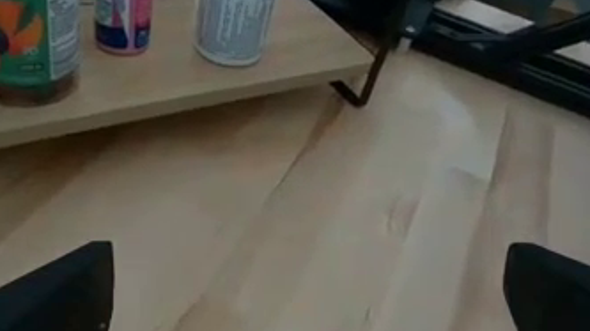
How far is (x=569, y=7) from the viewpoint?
228.4 centimetres

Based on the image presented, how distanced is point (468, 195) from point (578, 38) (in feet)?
0.700

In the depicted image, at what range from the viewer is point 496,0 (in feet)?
7.135

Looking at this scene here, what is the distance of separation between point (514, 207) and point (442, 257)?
0.094 m

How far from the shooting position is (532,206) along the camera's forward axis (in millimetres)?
447

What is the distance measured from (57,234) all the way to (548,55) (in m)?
0.512

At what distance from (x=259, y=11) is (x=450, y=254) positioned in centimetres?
20.7

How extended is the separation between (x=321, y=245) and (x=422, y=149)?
15.0cm

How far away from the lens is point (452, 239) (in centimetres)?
39.9

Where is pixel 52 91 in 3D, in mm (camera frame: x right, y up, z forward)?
(-142, 43, 327)

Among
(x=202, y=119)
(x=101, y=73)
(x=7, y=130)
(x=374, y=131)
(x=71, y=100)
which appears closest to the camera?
(x=7, y=130)

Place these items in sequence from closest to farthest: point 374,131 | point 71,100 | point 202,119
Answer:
point 71,100 → point 202,119 → point 374,131

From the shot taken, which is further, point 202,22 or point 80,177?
point 202,22

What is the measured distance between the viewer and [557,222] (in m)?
0.440

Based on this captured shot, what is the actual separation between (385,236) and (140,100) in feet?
0.599

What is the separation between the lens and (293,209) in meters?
0.383

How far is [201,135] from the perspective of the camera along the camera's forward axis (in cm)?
41.7

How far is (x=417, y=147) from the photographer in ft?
1.540

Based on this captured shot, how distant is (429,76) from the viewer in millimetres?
560

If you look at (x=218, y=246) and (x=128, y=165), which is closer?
(x=218, y=246)

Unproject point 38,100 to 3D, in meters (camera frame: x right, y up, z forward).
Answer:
(-0.149, 0.038, 0.326)

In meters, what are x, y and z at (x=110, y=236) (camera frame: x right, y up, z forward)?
(-0.108, -0.041, 0.330)

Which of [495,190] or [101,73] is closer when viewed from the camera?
[101,73]
